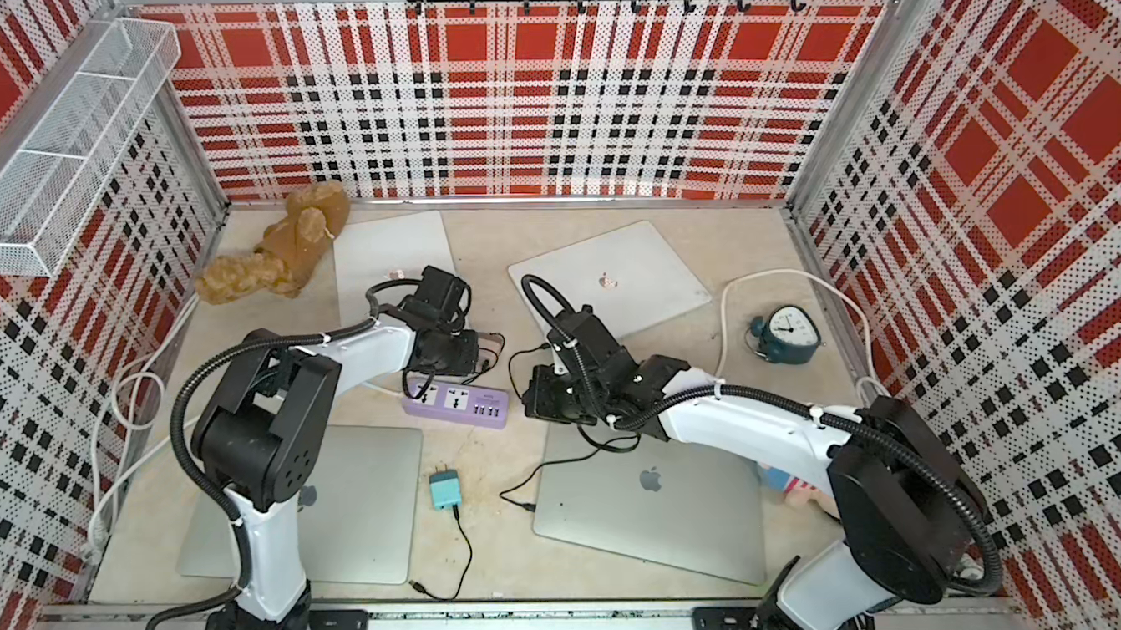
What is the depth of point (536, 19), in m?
0.98
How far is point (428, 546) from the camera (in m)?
0.83
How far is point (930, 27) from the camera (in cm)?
91.2
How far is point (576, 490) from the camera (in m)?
0.87
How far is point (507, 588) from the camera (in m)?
0.80
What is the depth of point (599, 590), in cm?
79.9
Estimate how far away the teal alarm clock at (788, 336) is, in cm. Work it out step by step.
Edge pixels: (775, 308), (802, 364)
Real size: about 9.7 cm
Size in pixels = sqrt((802 - 775)^2 + (364 - 308)^2) = 62 px
Focal length: about 610 px
Depth = focal length * real size / size in pixels = 610 * 9.7 / 62 = 95.4 cm
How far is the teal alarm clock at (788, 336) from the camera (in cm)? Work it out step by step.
Edge pixels: (760, 350), (816, 321)
Real size: about 10.2 cm
Size in pixels = sqrt((816 - 760)^2 + (350 - 321)^2) = 63 px
Depth = focal length * real size / size in pixels = 610 * 10.2 / 63 = 98.8 cm
